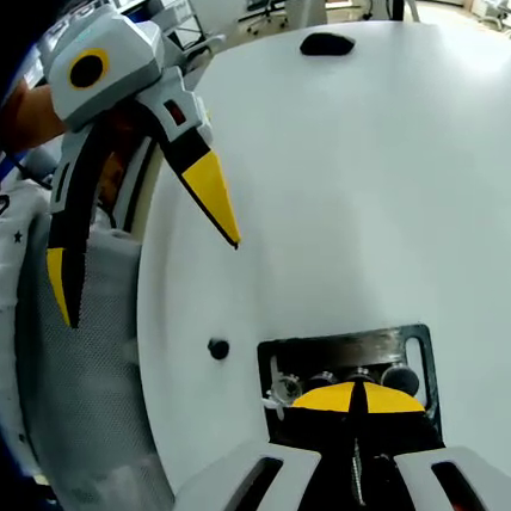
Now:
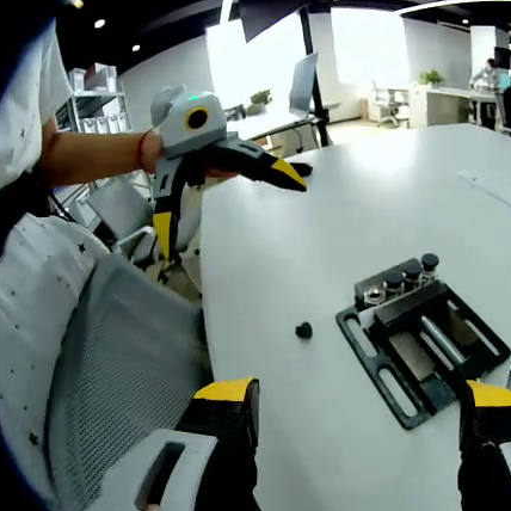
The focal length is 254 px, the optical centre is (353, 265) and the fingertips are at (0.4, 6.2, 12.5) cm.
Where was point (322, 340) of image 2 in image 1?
[237, 367]
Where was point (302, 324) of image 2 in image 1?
[219, 340]
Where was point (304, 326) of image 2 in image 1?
[220, 345]
